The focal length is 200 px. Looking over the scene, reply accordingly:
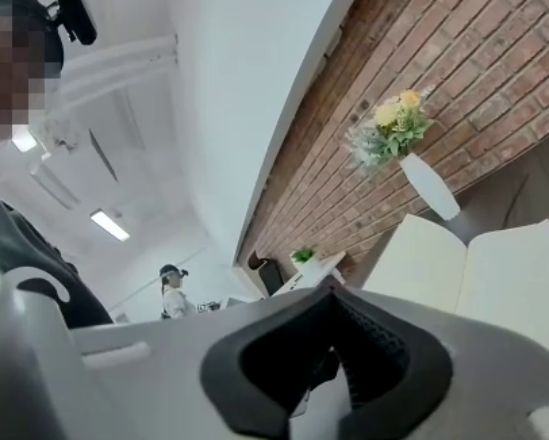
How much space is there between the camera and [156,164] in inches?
113.11

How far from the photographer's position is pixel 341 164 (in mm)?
814

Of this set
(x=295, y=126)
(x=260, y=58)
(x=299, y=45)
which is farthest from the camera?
(x=295, y=126)

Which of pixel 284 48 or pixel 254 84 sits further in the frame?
pixel 254 84

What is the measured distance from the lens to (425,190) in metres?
0.421

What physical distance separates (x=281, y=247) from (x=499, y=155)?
67.57 inches

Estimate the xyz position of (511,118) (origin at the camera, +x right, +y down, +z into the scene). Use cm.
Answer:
(56.1, -23.6, 24.0)

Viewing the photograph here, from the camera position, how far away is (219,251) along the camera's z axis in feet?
13.994

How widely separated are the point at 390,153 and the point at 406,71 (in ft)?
0.890

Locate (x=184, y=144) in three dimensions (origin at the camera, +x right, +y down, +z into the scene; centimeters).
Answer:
(-110.2, -85.7, 236.2)

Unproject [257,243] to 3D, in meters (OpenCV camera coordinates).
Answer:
(-0.197, 0.264, 2.433)

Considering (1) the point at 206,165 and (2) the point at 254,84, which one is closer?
(2) the point at 254,84

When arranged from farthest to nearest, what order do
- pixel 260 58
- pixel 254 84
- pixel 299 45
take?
pixel 254 84
pixel 260 58
pixel 299 45

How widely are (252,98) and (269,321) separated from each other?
97.4cm

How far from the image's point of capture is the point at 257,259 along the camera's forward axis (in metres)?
2.355

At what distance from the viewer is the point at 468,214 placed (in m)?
0.339

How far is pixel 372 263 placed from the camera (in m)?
0.632

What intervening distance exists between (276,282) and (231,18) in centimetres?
218.0

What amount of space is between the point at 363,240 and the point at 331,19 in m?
0.934

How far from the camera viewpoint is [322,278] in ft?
3.641

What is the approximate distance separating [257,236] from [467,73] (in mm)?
2190

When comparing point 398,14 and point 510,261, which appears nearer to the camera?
point 510,261

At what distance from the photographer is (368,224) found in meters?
0.874
